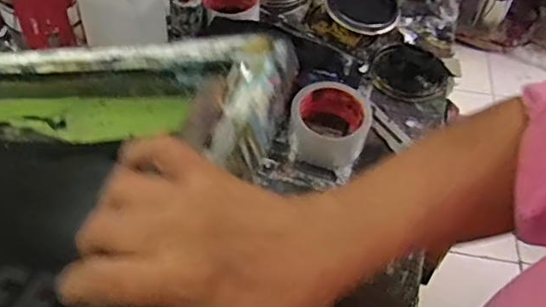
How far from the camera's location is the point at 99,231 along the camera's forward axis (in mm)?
273

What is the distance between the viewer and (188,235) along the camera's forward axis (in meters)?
0.276

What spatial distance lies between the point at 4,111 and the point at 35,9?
0.163 metres

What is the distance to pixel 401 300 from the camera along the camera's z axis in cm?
57.5

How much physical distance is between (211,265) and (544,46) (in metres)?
2.075

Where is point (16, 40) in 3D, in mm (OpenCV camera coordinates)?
(-342, -150, 703)

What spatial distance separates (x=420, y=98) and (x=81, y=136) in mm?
451

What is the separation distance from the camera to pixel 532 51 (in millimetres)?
2017

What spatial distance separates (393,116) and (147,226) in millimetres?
497

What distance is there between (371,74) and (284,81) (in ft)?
1.190

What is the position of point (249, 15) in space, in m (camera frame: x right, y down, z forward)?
(-0.032, -0.186, 0.730)

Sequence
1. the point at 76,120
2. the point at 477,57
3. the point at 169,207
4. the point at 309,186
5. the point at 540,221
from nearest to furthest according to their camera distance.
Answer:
the point at 169,207, the point at 540,221, the point at 76,120, the point at 309,186, the point at 477,57

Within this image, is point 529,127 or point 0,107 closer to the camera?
point 529,127

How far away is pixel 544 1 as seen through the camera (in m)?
2.038

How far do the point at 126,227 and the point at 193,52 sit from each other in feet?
0.682

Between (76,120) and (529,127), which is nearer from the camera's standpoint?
(529,127)

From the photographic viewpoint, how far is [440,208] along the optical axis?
349 mm

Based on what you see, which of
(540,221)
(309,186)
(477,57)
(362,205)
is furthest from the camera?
(477,57)

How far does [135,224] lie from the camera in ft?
0.901

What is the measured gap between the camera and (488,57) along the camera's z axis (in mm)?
1974

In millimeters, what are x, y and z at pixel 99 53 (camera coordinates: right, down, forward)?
(-159, -92, 490)

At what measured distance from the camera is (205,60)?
436 mm

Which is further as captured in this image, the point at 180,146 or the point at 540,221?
the point at 540,221
